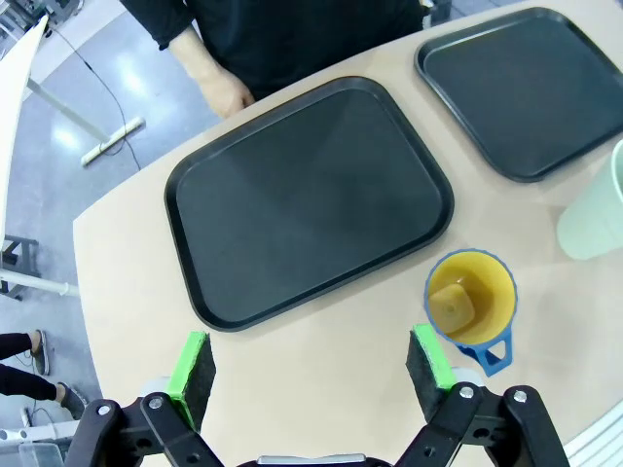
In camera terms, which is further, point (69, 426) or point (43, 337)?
point (43, 337)

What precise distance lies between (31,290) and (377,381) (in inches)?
87.36

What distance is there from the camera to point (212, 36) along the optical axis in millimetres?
480

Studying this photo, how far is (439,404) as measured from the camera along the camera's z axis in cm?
9.6

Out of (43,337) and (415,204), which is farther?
(43,337)

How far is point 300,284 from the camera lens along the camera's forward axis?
1.331ft

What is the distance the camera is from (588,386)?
0.965 feet

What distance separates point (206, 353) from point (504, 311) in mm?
238

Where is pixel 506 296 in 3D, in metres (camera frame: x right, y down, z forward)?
(0.165, 0.048, 0.263)

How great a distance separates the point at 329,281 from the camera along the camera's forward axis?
0.398 meters

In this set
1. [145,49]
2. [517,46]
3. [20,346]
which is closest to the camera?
[517,46]

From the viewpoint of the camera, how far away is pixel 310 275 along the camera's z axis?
40.6cm

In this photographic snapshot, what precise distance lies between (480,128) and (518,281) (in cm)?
20.0

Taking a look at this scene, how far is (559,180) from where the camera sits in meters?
0.367

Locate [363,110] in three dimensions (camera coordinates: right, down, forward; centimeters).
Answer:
(7.1, -17.4, 45.0)

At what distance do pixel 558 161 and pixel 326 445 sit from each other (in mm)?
451

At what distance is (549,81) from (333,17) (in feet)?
1.109

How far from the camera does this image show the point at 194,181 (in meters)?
0.481

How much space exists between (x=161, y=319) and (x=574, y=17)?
2.840ft

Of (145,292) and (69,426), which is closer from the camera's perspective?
(145,292)

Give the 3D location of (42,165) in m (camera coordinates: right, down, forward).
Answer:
(-1.918, -0.525, 1.959)

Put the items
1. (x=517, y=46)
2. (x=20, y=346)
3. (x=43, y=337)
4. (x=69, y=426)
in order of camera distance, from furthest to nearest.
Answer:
(x=43, y=337) → (x=20, y=346) → (x=69, y=426) → (x=517, y=46)

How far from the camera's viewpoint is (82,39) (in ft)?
7.397
